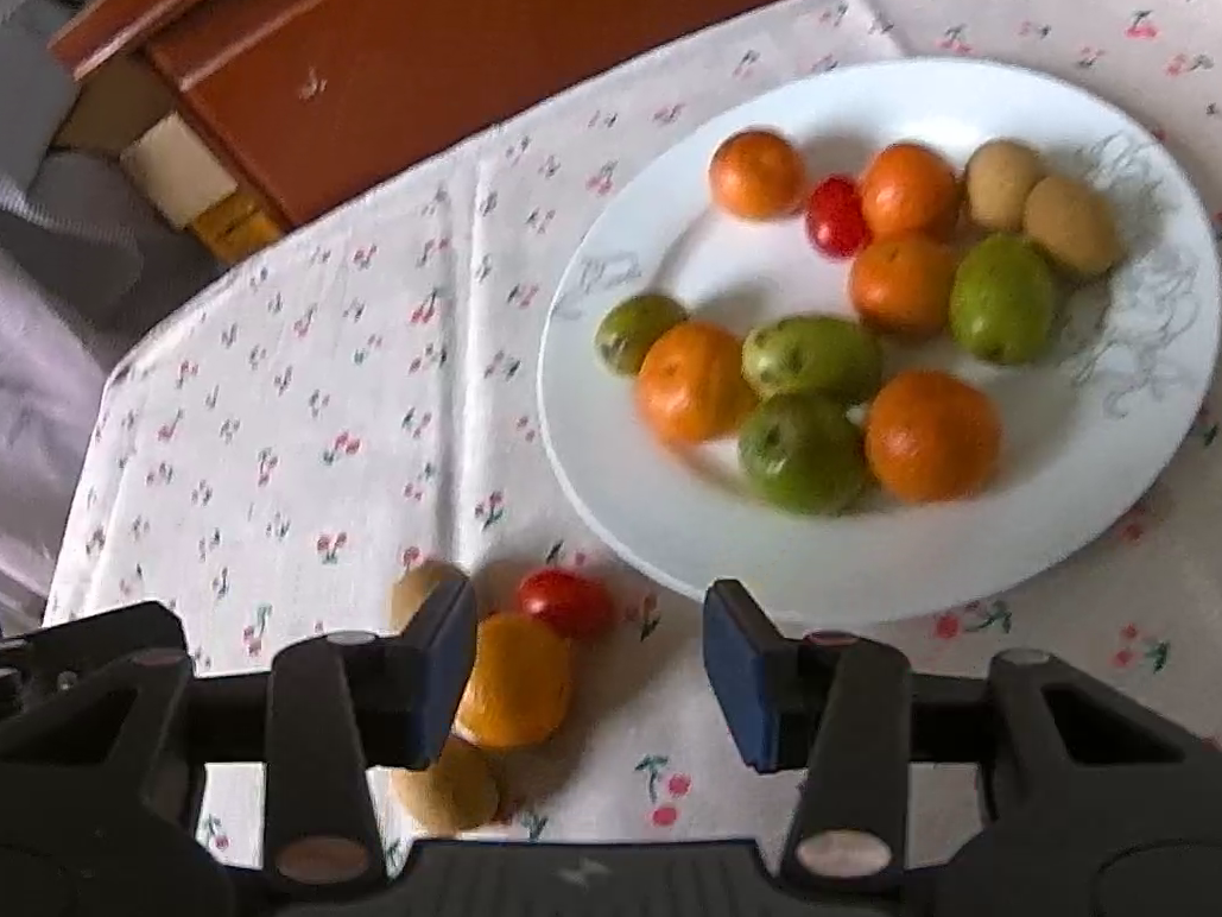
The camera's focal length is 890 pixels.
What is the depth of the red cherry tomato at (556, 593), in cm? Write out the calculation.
True size ≈ 2.7 cm
Edge pixels: (523, 577), (614, 623)
Apparent size = sqrt((614 - 523)^2 + (623 - 577)^2) = 102 px
Distance from the camera = focal length * true size / apparent size = 890 * 2.7 / 102 = 23.6 cm
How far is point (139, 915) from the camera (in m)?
0.046
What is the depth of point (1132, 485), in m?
0.170
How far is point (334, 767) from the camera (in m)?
0.069
